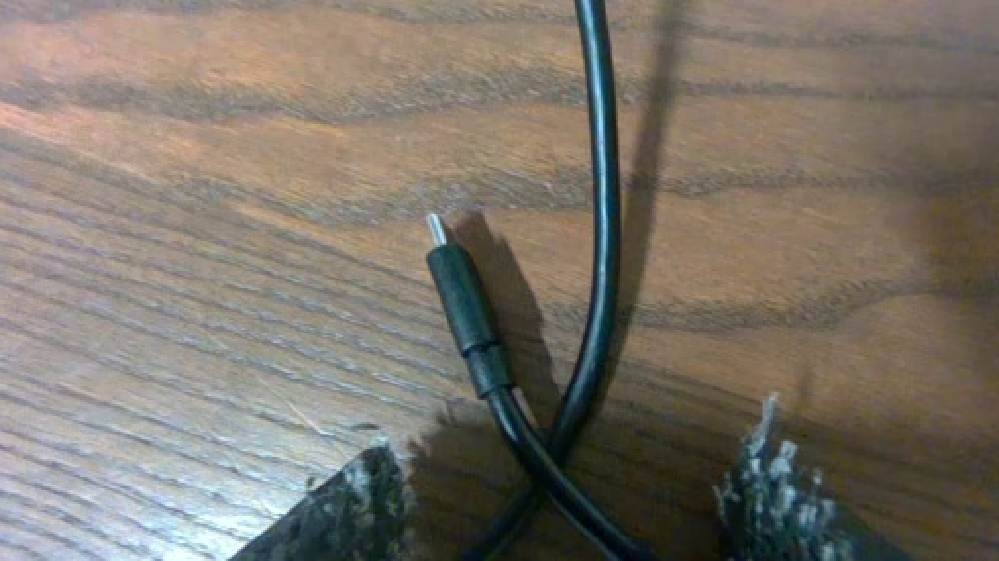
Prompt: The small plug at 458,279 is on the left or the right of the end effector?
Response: left

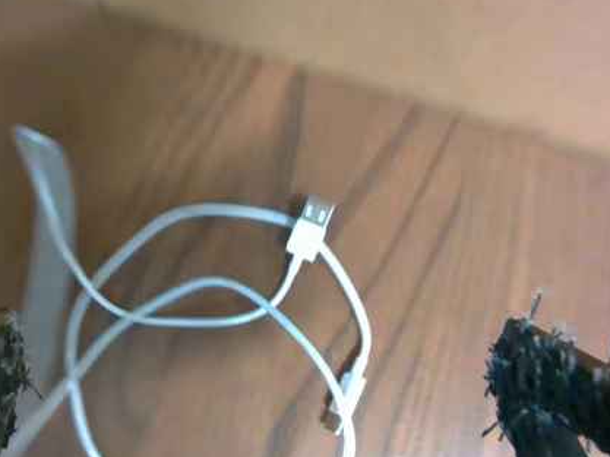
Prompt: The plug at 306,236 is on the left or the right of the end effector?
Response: right

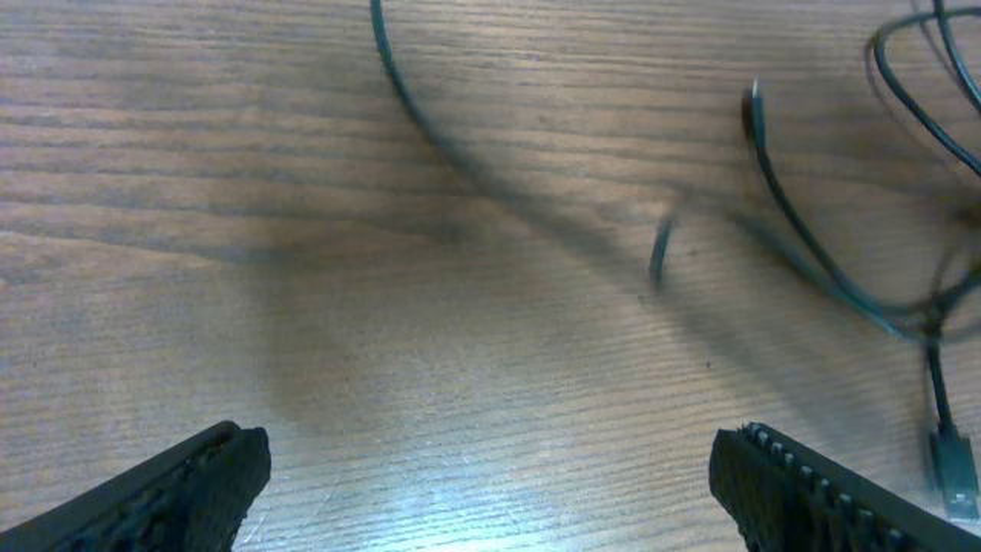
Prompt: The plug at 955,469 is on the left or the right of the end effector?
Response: right

